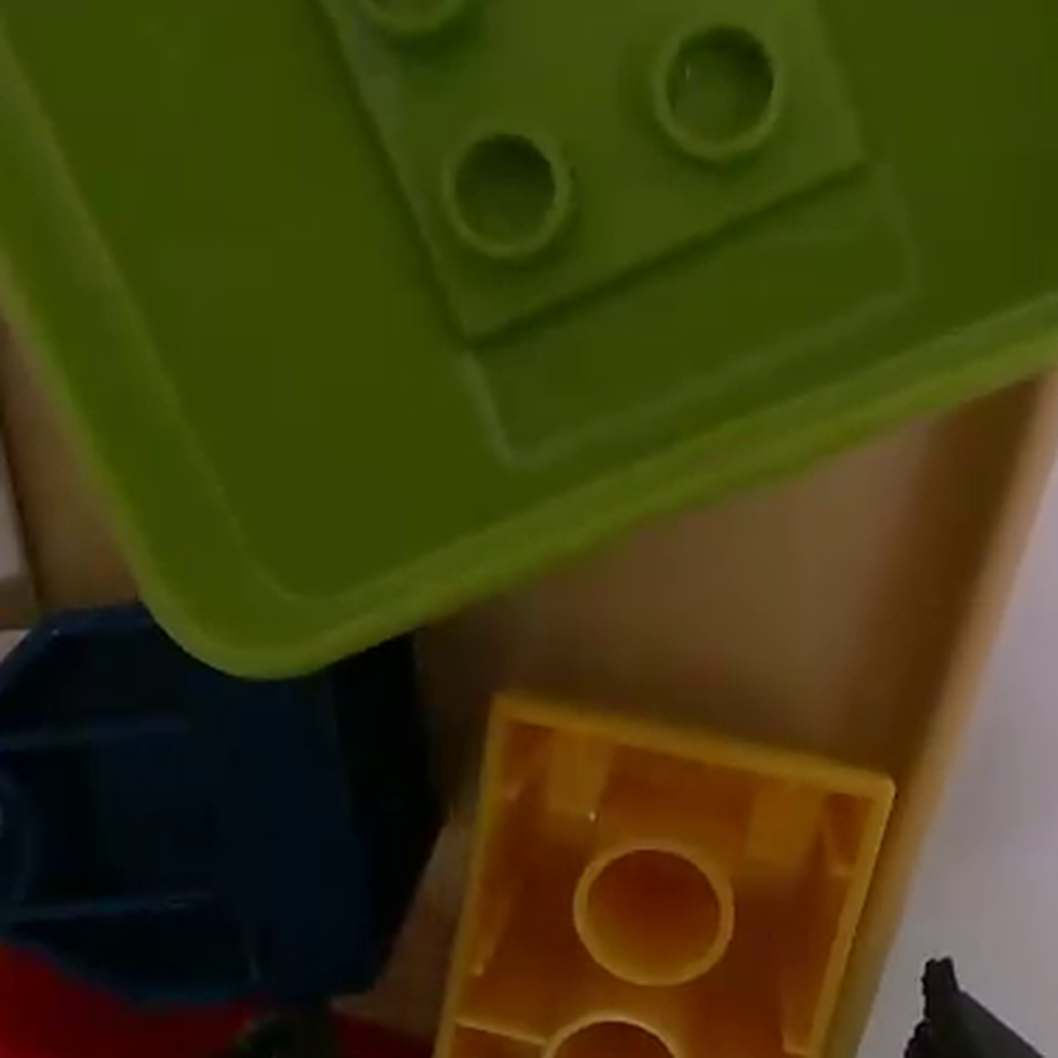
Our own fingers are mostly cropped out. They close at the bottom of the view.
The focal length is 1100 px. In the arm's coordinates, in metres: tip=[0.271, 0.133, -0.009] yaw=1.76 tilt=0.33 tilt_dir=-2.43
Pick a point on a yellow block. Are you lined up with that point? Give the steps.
Yellow block: at (657, 1036)
Spot straight below the gripper: (617, 1056)
Gap right in the picture ≈ 0.004 m
Gap up in the picture ≈ 0.003 m
Picture right, in the arm's axes = (cos(yaw), sin(yaw)) = (cos(1.76), sin(1.76)) = (-0.188, 0.982)
Picture up, in the arm's axes = (-sin(yaw), cos(yaw)) = (-0.982, -0.188)
Move = gap right · picture right + gap up · picture up = 0.004 · (-0.188, 0.982) + 0.003 · (-0.982, -0.188) = (-0.004, 0.003) m
Goal = tip + move = (0.271, 0.133) + (-0.004, 0.003) = (0.267, 0.136) m
Length of the move = √((-0.004)² + 0.003²) = 0.005 m
Lined up (within 0.02 m)? 0.005 < 0.02, so yes
